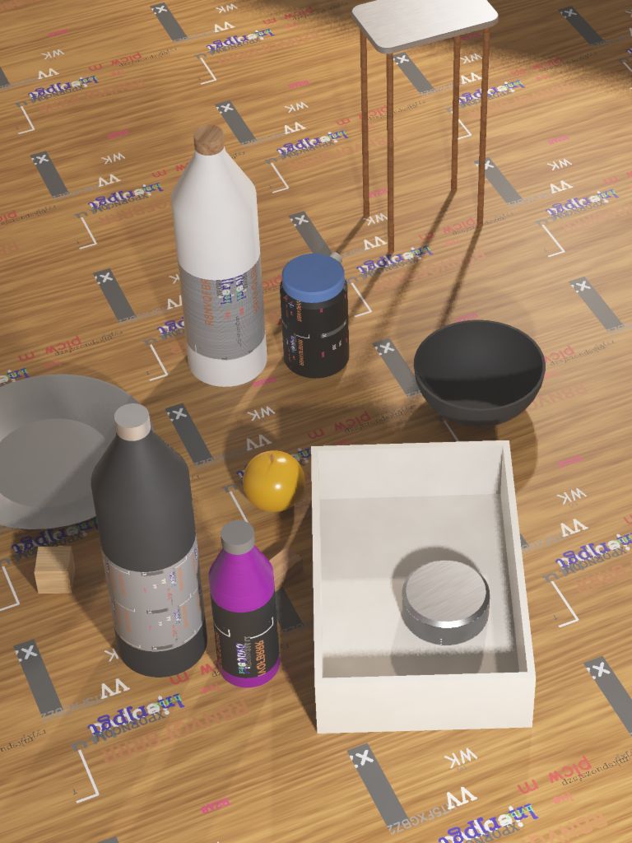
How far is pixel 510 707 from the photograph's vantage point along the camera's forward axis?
1848mm

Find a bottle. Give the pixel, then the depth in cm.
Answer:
[149, 548], 179.3 cm

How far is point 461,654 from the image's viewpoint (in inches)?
75.95

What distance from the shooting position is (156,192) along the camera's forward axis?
96.33 inches

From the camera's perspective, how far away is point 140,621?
1.867 m

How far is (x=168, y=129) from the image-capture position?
2.535 meters

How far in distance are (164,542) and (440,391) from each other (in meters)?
0.488

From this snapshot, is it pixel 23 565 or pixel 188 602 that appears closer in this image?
pixel 188 602

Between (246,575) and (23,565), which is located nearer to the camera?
(246,575)

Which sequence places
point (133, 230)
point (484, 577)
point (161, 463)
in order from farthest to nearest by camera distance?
point (133, 230), point (484, 577), point (161, 463)

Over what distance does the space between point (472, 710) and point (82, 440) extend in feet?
1.805

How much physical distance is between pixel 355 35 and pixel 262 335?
2.111ft

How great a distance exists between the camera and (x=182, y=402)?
2.188 metres

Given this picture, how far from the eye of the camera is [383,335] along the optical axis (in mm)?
2254

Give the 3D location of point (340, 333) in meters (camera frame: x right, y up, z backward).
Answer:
(0.026, 0.095, -2.168)

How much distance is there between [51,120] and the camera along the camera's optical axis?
255.6 centimetres

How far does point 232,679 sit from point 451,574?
0.776ft

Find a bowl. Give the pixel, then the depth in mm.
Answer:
[479,372], 2196 mm

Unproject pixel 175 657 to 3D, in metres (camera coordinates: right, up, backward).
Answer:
(-0.133, -0.224, -1.908)
